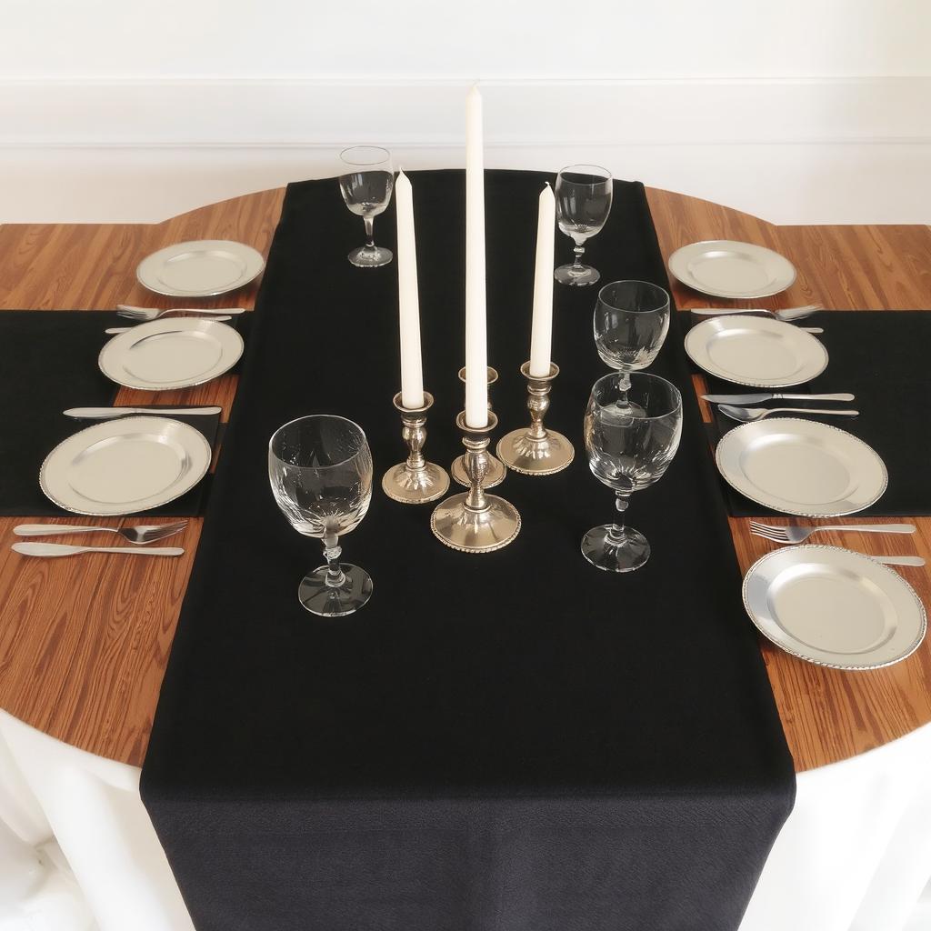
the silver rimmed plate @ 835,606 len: 0.6 feet
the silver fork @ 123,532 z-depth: 5.0 feet
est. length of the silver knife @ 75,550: 0.6 feet
